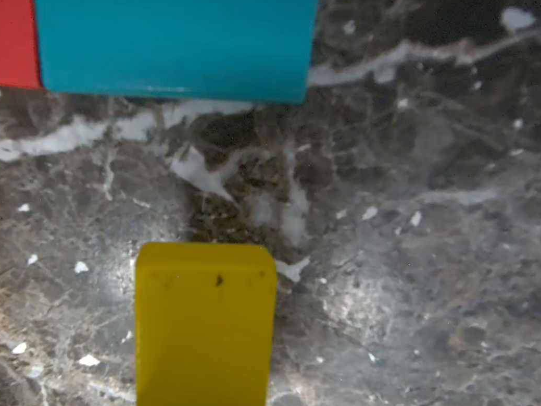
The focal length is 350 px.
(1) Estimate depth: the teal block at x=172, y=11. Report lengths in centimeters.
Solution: Estimated at 7.3 cm.
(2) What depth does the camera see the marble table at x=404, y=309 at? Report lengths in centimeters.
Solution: Somewhere near 11.1 cm.
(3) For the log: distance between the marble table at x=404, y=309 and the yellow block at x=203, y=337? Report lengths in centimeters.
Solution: 6.4 cm or so.
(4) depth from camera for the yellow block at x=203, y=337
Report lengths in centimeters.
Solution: Estimated at 7.4 cm.
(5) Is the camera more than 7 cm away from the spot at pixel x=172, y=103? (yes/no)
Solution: Yes.
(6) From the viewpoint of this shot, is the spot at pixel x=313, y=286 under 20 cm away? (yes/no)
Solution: Yes.
